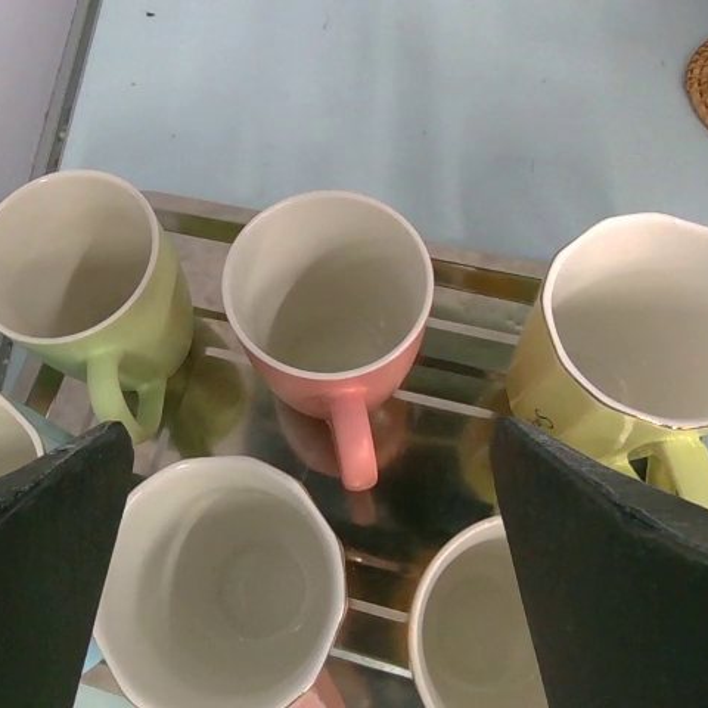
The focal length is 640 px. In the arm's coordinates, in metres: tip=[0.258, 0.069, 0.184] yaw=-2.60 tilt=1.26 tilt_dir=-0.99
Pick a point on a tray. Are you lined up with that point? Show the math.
Tray: pixel (452, 369)
Going straight down, the gripper lands at: (347, 528)
Gap right in the picture: about 0.057 m
Gap up in the picture: about 0.080 m
Picture right, in the arm's axes = (cos(yaw), sin(yaw)) = (cos(-2.60), sin(-2.60)) = (-0.857, -0.516)
Picture up, in the arm's axes = (-sin(yaw), cos(yaw)) = (0.516, -0.857)
Move = gap right * picture right + gap up * picture up = 0.057 * (-0.857, -0.516) + 0.080 * (0.516, -0.857) = (-0.008, -0.098) m
New position = tip + move = (0.258, 0.069) + (-0.008, -0.098) = (0.250, -0.029) m
Length of the move = sqrt((-0.008)^2 + (-0.098)^2) = 0.098 m
Lined up (within 0.02 m)? 0.098 >= 0.02, so no
